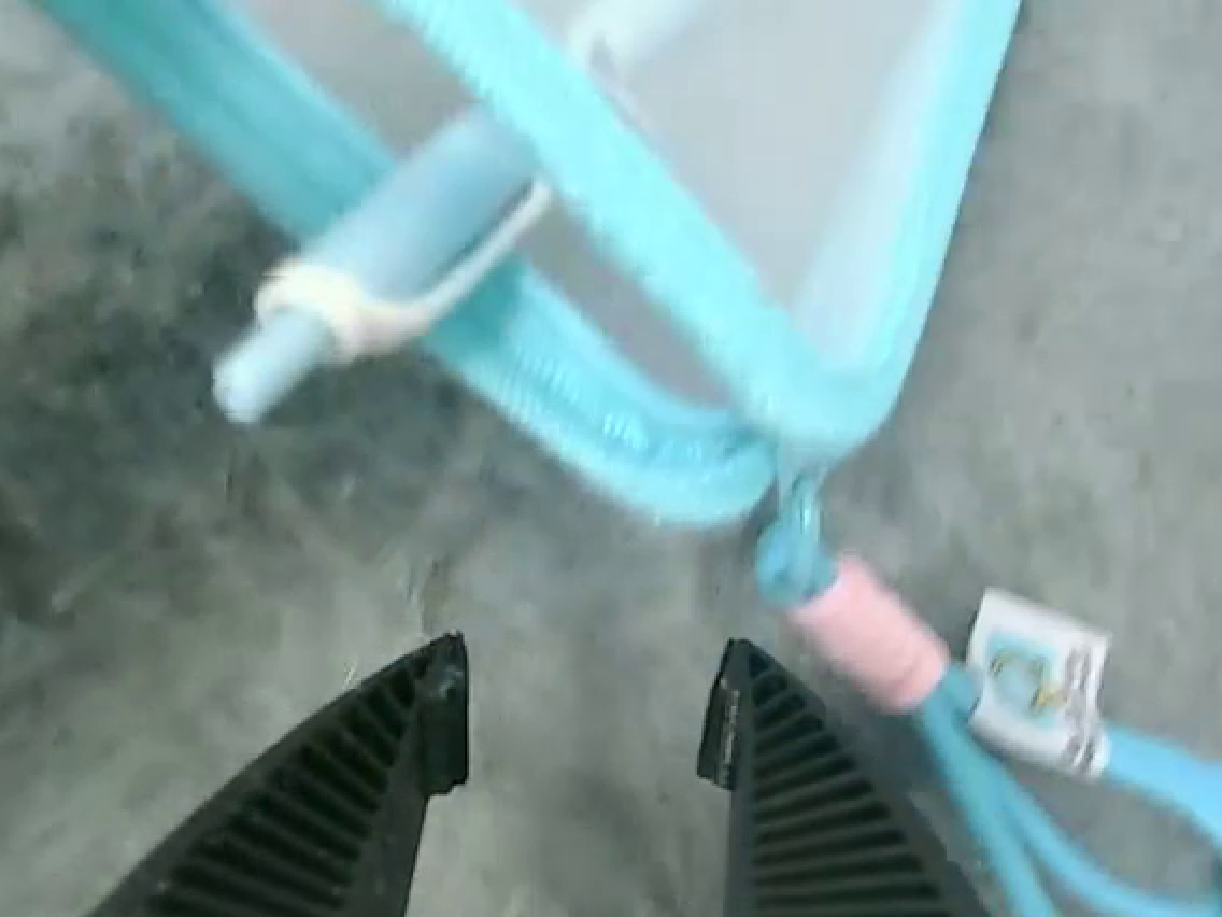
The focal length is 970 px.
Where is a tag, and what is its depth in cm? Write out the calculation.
Location: (1033, 679)
Edge pixels: (1019, 756), (1066, 613)
Size in the image = √((1066 − 1019)² + (756 − 613)²) = 151 px
Real size ≈ 3.1 cm
Depth = focal length × real size ÷ size in the image = 970 × 3.1 ÷ 151 = 19.9 cm
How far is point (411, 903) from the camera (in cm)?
16.7
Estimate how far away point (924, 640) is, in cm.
18.2
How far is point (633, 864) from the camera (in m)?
0.175
